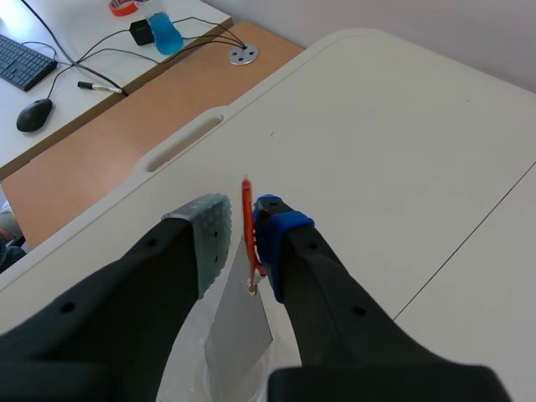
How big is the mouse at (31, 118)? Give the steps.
Physical span: about 9.6 cm
Opposite edges: (20, 130), (49, 101)
Span in the image = sqrt((49 - 20)^2 + (130 - 101)^2) = 41 px
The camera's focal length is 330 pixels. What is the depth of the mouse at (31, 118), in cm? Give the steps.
Depth = focal length * physical span / span in the image = 330 * 9.6 / 41 = 77.3 cm
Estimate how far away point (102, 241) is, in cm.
31.4
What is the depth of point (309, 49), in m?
0.403
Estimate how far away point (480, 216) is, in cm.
26.6
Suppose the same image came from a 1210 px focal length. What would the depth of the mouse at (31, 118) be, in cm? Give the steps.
Depth = focal length * physical span / span in the image = 1210 * 9.6 / 41 = 283.3 cm
